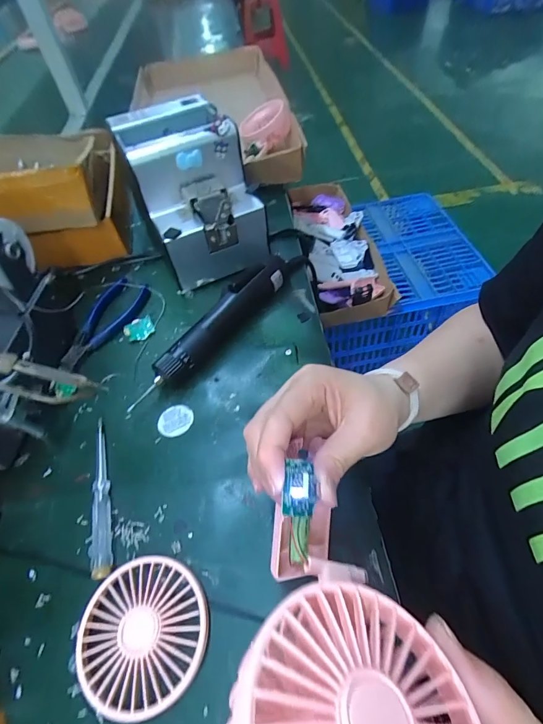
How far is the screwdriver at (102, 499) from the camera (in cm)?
30.7
